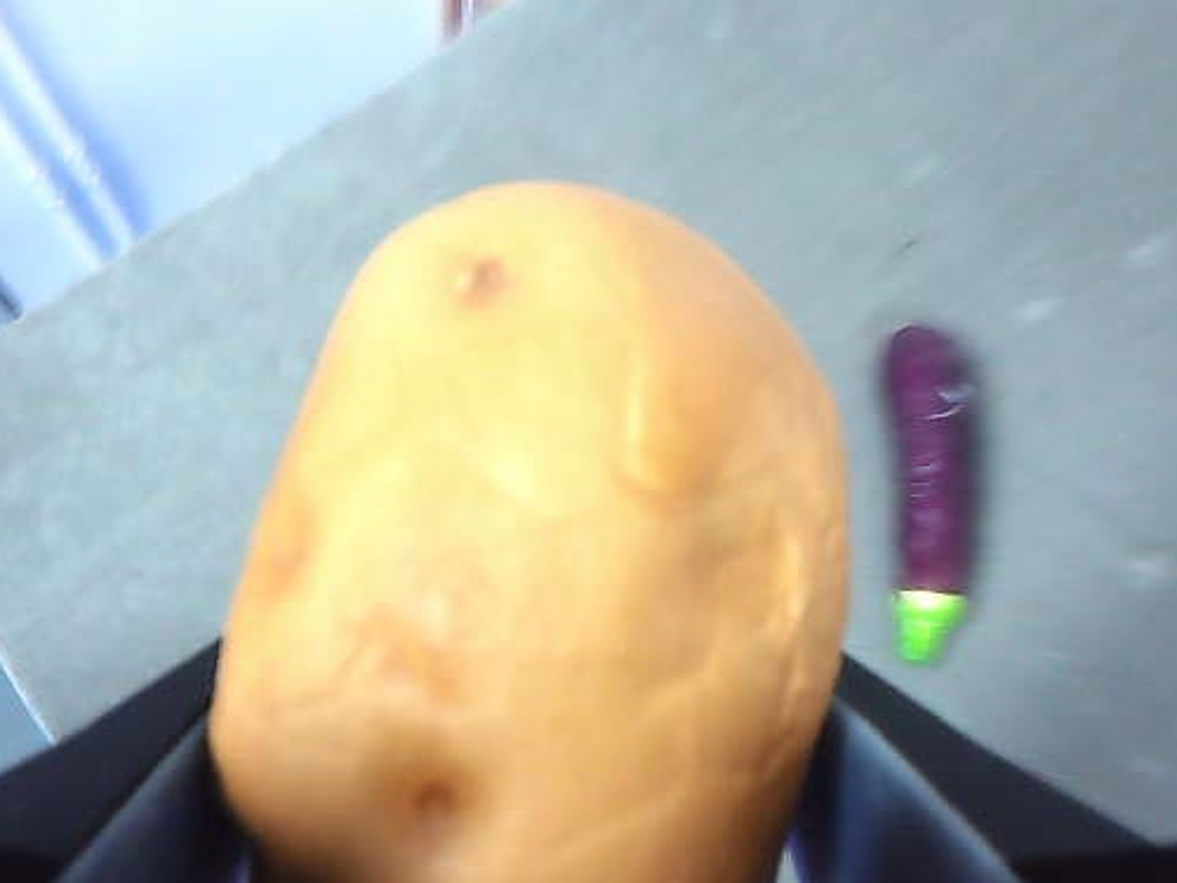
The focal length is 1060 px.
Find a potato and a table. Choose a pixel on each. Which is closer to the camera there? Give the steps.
Potato: at (537, 601), depth ≈ 7.9 cm
Table: at (471, 130), depth ≈ 67.6 cm
Compare the depths: 7.9 < 67.6
Closer: potato
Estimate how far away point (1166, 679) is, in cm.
45.3
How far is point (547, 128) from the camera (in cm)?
66.8
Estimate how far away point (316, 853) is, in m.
0.083
